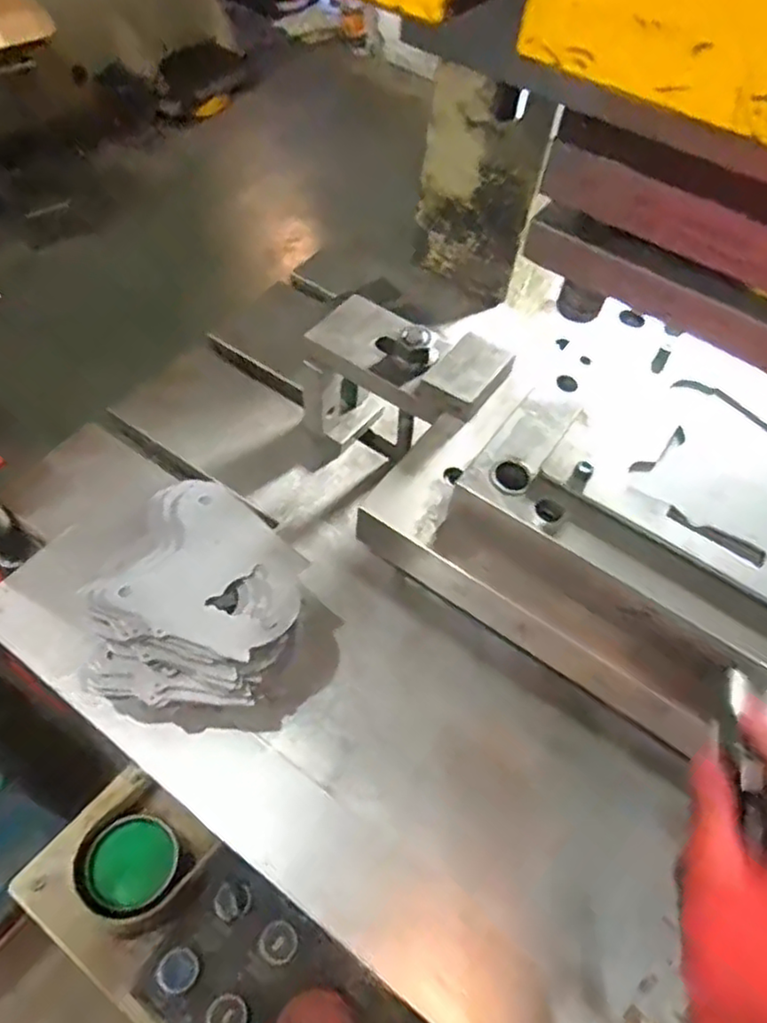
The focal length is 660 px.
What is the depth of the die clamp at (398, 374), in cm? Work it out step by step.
Opposite edges: (303, 370), (510, 370)
Actual size ~ 20.8 cm
Size in the image = 510 - 303 = 207 px
Depth = focal length * actual size / size in the image = 660 * 20.8 / 207 = 66.3 cm
